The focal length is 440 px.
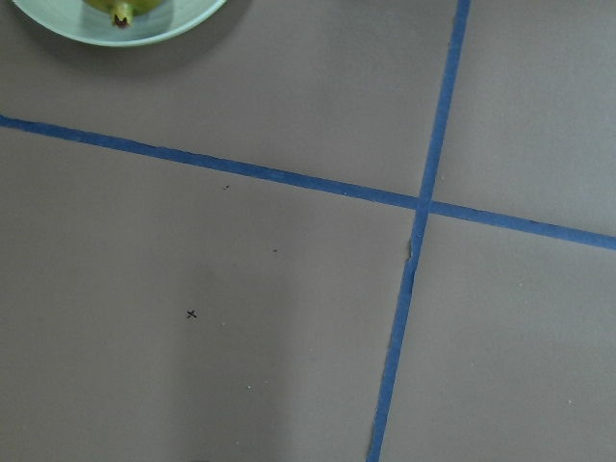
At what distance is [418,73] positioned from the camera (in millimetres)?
363

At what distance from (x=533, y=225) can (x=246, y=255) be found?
0.233 metres

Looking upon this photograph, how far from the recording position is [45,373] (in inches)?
14.43

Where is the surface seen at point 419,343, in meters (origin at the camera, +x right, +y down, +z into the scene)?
(0.089, 0.092, 0.359)

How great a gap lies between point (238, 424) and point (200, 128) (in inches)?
9.62

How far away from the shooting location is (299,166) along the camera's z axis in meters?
0.364

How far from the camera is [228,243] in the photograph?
0.364 meters

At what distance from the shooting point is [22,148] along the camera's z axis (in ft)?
1.216

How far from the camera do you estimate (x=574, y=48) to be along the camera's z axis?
36.0 centimetres

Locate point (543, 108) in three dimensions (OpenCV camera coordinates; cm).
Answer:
(18.9, -9.8, 36.0)

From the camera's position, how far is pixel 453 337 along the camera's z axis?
35.8cm

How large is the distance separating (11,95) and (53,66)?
0.043 m

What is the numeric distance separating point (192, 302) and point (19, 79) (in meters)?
0.237

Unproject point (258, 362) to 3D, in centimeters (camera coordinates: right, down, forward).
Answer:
(-4.1, 10.8, 36.2)

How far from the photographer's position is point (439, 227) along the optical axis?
36.0 cm

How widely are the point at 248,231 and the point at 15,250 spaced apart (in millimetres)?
195

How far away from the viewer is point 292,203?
0.364 m

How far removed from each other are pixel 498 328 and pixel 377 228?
0.125 m
